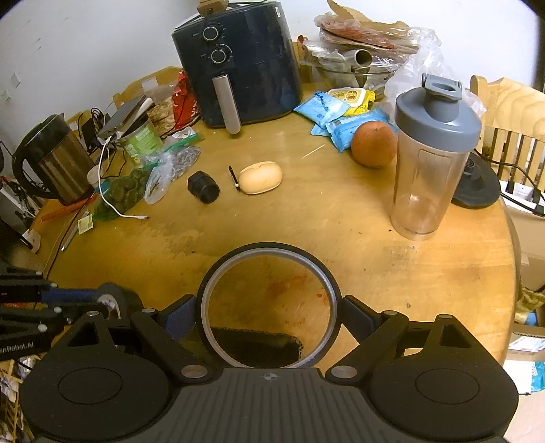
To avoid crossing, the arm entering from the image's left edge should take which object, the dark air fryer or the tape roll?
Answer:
The tape roll
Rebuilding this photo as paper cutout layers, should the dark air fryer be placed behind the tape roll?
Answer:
Yes
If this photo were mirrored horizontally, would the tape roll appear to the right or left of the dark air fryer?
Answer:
Right
